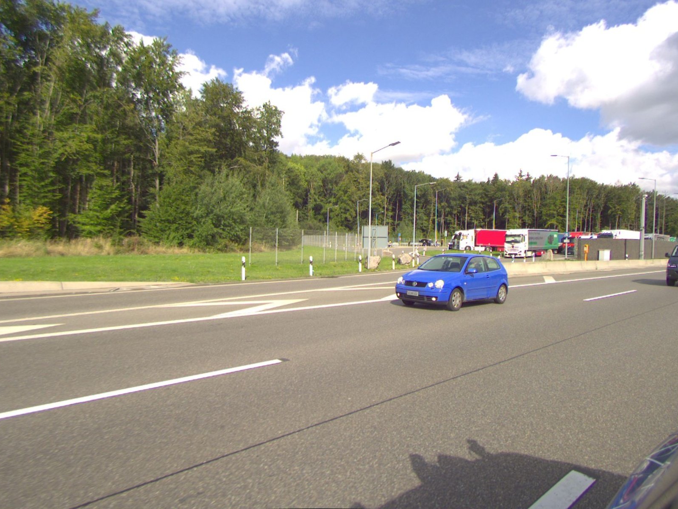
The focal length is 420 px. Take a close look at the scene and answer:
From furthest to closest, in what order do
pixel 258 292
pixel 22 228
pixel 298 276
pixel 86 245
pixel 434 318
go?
pixel 22 228 → pixel 86 245 → pixel 298 276 → pixel 258 292 → pixel 434 318

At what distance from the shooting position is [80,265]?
65.9 feet

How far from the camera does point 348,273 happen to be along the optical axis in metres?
25.4

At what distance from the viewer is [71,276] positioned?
17382 millimetres

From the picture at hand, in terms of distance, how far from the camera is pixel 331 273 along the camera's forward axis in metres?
24.6

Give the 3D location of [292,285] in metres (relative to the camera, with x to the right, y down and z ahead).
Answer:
(-1.97, 1.23, 17.57)

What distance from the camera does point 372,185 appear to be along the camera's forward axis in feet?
96.4

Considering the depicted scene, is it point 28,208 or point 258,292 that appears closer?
point 258,292

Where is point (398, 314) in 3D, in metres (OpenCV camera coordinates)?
(1.37, 1.33, 9.79)

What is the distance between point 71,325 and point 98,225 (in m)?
33.3

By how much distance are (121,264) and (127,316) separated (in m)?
14.0

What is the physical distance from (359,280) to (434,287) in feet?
32.8

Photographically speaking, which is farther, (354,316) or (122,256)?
(122,256)

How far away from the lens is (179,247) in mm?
35854

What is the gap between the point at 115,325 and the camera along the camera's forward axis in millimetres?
7869

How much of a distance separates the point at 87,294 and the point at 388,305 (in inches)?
382

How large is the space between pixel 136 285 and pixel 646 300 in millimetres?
17222

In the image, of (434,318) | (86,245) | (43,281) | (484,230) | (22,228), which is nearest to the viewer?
(434,318)

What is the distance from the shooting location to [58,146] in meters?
35.2

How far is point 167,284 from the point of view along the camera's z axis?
53.7 ft

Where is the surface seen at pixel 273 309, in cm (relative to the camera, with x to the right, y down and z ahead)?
(-161, 130, 1025)

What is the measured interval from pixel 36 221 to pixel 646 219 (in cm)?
6649
